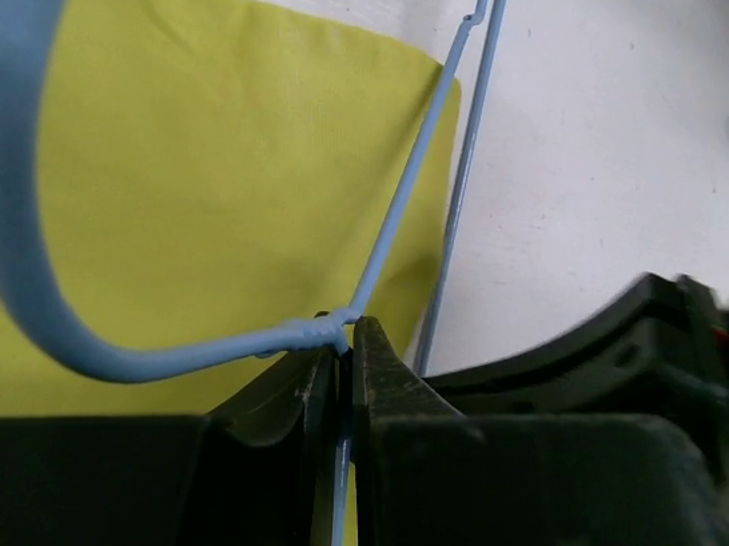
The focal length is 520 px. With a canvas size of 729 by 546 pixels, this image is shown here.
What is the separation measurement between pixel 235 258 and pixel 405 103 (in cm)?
9.8

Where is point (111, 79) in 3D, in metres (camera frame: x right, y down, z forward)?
(-0.078, -0.060, 0.161)

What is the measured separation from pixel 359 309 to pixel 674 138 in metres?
0.26

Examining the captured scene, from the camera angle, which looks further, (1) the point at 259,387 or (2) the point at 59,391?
(2) the point at 59,391

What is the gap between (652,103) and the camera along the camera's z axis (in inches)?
12.40

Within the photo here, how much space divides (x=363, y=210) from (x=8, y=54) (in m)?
0.15

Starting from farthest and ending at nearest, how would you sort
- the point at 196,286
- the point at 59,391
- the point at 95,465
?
the point at 196,286 → the point at 59,391 → the point at 95,465

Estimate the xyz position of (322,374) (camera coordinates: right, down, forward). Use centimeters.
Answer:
(-0.8, 1.9, 9.8)

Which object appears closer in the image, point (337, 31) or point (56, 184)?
point (56, 184)

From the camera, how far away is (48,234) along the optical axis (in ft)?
0.52

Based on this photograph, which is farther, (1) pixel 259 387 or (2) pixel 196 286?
(2) pixel 196 286

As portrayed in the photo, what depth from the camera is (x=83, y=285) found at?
6.42 inches

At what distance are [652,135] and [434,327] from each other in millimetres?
199

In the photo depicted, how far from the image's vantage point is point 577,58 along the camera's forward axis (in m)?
0.28

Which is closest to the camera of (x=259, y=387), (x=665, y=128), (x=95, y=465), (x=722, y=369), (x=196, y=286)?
(x=95, y=465)

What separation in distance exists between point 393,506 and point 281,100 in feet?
0.59

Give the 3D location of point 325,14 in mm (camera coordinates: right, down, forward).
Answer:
(-15, -102, 203)

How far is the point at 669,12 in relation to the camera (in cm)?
32.2

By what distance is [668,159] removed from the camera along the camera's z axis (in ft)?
1.07

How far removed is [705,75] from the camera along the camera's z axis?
1.130 ft

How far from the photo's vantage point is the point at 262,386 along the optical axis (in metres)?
0.09

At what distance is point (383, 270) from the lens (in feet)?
0.70

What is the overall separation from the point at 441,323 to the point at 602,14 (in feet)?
0.67
